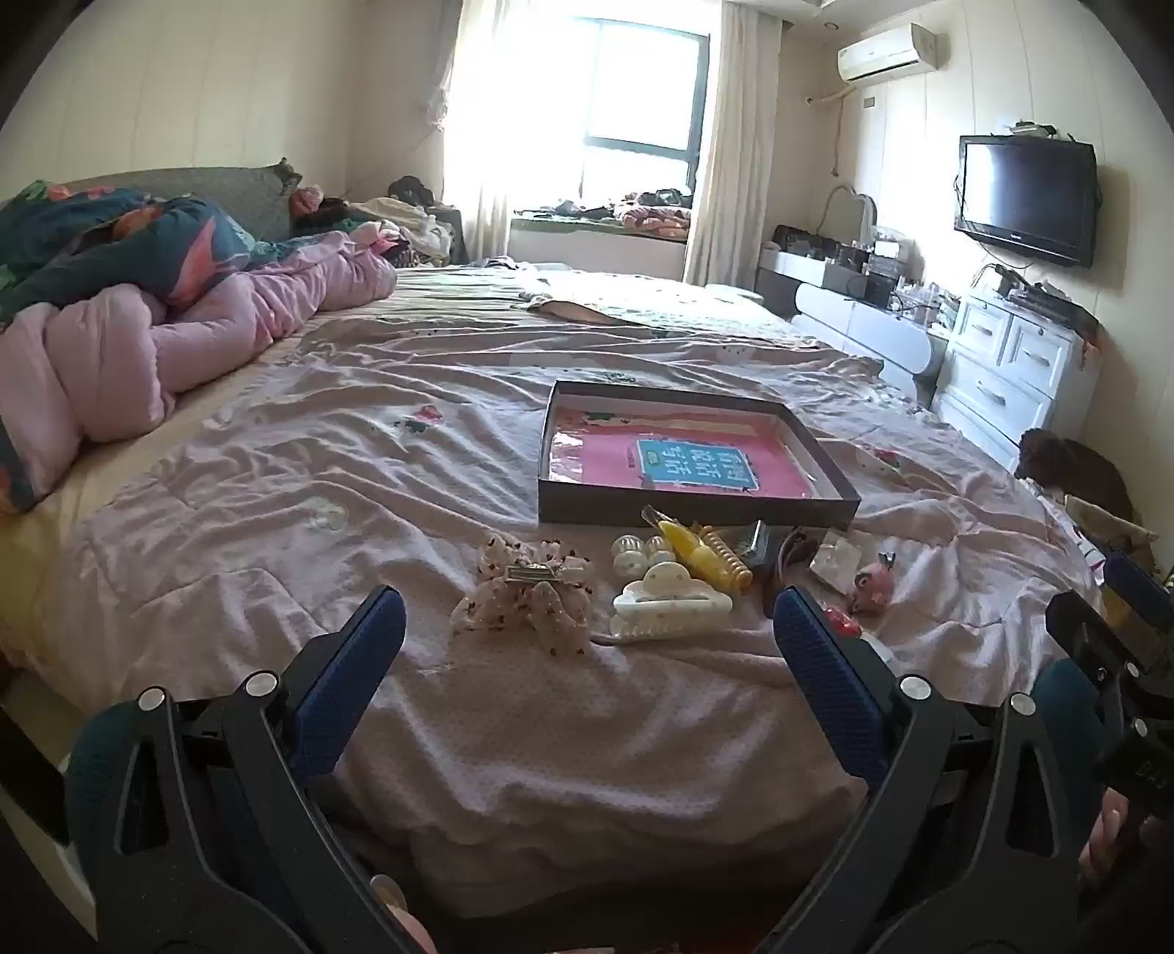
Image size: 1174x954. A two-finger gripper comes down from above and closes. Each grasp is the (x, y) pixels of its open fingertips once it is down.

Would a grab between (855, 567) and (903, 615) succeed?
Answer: Yes

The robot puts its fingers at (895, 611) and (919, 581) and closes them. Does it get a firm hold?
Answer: No

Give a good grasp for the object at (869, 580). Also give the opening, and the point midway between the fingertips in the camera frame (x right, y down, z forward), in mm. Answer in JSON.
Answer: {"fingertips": [[898, 578], [926, 606]], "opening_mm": 40, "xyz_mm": [277, 105, 300]}

